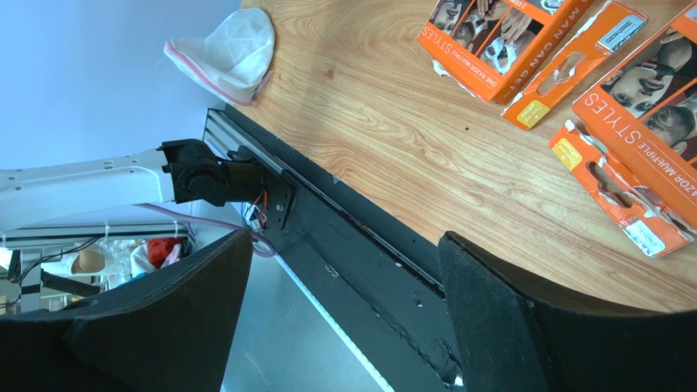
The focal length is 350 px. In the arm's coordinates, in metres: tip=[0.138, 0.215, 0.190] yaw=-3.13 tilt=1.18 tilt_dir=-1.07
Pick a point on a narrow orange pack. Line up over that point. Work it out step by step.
Narrow orange pack: pixel (618, 20)
Going straight down, the gripper lands at: (522, 226)
Error right in the image ≈ 0.073 m
Error up in the image ≈ 0.114 m
Image right, in the arm's axes = (cos(yaw), sin(yaw)) = (cos(-3.13), sin(-3.13)) = (-1.000, -0.012)
Image up, in the arm's axes = (-sin(yaw), cos(yaw)) = (0.012, -1.000)
Move = error right × image right + error up × image up = 0.073 × (-1.000, -0.012) + 0.114 × (0.012, -1.000) = (-0.072, -0.115) m
New position = tip + move = (0.138, 0.215) + (-0.072, -0.115) = (0.066, 0.100) m
Distance to move = √((-0.072)² + (-0.115)²) = 0.136 m
Lined up to begin with (within 0.02 m)? 0.136 ≥ 0.02, so no
